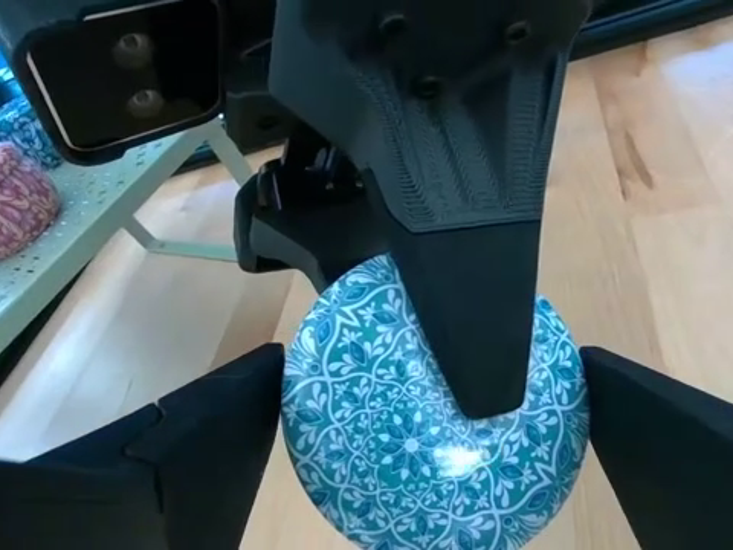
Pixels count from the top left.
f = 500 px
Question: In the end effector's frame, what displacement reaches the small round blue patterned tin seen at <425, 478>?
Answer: left by 0.3 cm, down by 0.8 cm and back by 2.6 cm

